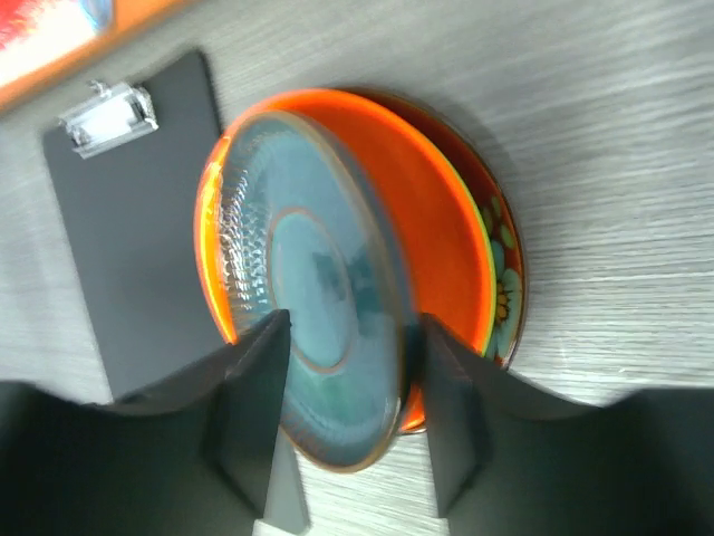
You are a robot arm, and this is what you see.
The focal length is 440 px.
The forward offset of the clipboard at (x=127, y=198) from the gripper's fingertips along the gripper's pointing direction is 0.15 metres.
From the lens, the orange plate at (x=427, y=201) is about 0.14 metres away.
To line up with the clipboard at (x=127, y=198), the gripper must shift left.
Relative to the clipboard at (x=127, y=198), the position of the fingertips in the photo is lower.
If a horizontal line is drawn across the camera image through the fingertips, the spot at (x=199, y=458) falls below it.
